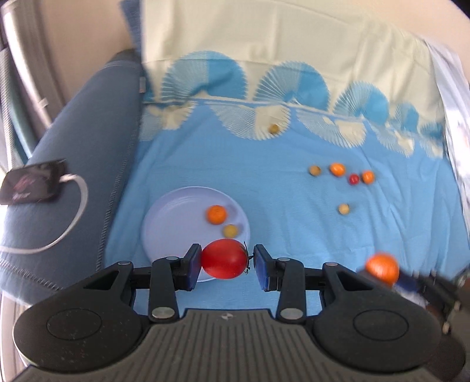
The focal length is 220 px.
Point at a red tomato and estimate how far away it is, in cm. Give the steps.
Pixel: (224, 259)
Endpoints: (224, 238), (224, 279)
Span in pixels = 279 − 238 = 41 px
True span ≈ 2.6 cm
Depth = focal length × true span / span in pixels = 220 × 2.6 / 41 = 14.0 cm
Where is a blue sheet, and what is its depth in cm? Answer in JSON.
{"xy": [408, 215], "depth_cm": 45.6}
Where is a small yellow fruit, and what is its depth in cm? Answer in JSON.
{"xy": [231, 231], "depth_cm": 38.9}
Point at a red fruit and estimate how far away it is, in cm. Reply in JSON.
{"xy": [354, 178], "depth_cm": 49.6}
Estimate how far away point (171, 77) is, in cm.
53.0
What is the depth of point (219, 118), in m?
0.56
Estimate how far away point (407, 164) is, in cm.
57.3
